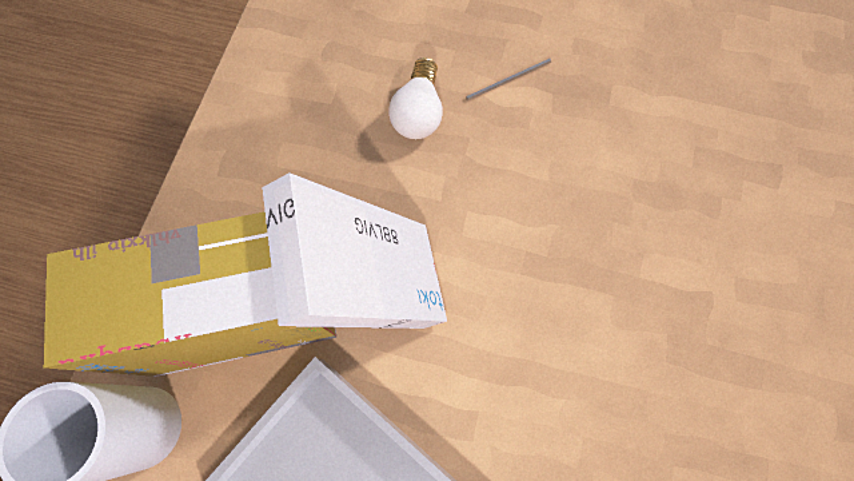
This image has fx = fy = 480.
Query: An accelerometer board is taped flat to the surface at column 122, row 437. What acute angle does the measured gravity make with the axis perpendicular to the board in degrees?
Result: About 89 deg.
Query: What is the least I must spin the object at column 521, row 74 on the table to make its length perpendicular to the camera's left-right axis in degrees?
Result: About 62 deg.
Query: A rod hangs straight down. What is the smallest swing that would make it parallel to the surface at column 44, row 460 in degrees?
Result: About 0 deg.
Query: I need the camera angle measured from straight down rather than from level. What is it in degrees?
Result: About 18 deg.
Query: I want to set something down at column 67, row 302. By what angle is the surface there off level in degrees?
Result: About 0 deg.
